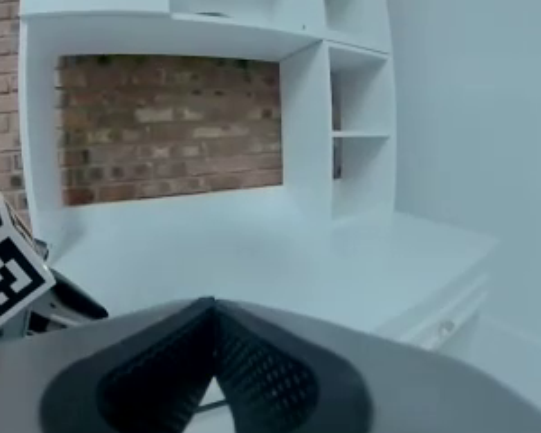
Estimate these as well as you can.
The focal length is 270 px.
Work out how far the point at (107, 197) is from the camera's viewpoint. (in inches)
28.3 inches
Judging from the image, how far is the point at (76, 296) from the point at (168, 161)? (in inches)
23.0 inches
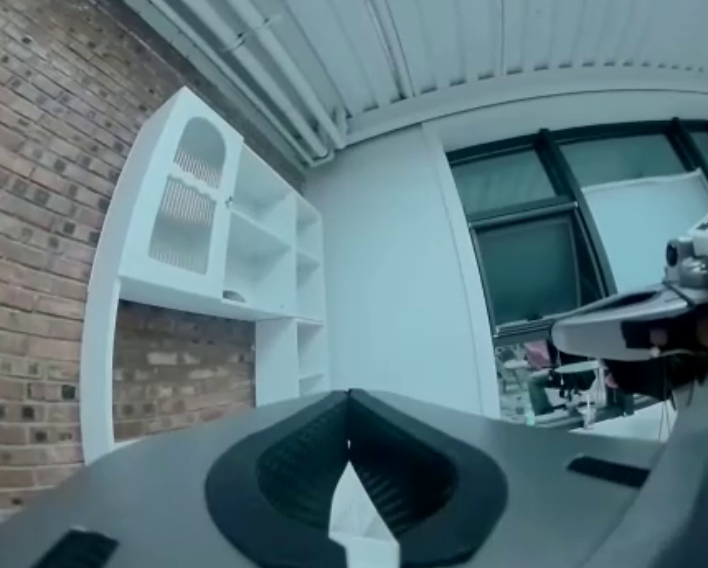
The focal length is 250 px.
Work out how far the point at (515, 174) is from the camera's viewpoint. (in inches)
68.9 inches
Judging from the image, how far is the point at (243, 56) from the point at (489, 114)? (in inches)
66.7 inches
